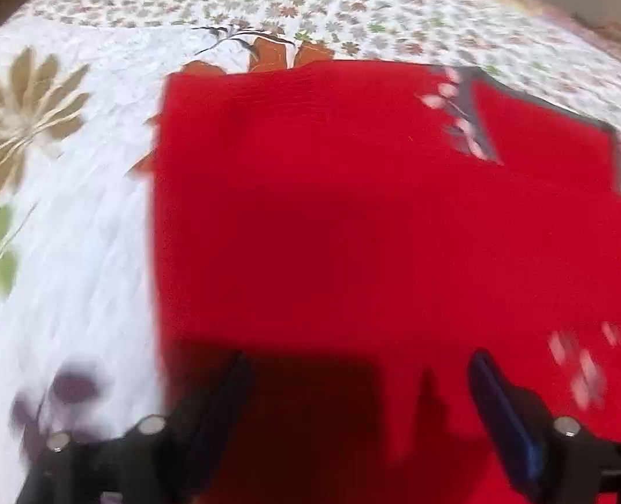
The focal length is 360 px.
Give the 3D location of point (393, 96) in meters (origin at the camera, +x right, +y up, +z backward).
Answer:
(0.050, 0.100, -0.208)

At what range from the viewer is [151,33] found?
0.693 feet

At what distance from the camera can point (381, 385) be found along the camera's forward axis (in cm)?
14.6

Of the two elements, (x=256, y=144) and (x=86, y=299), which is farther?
(x=256, y=144)

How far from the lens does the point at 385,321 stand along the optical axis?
0.513ft

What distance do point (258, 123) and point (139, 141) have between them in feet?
0.214

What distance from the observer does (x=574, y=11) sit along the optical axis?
1.181 meters

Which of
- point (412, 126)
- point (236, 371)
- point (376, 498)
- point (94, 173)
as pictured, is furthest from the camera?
point (412, 126)

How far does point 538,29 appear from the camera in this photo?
0.253 m

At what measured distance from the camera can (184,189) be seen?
15.3 cm

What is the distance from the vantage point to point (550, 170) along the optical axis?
210 mm

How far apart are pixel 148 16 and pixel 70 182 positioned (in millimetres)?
164

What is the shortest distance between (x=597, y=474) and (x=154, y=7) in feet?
1.205

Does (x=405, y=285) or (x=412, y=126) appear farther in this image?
(x=412, y=126)

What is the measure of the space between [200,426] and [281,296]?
7.9 centimetres

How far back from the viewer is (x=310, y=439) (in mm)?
132

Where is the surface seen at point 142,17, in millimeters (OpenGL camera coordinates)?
(-145, 191, -221)

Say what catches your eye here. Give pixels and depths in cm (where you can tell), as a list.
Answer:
- white quilted bedspread [39, 233]
- small red knitted garment [415, 233]: 17.5 cm
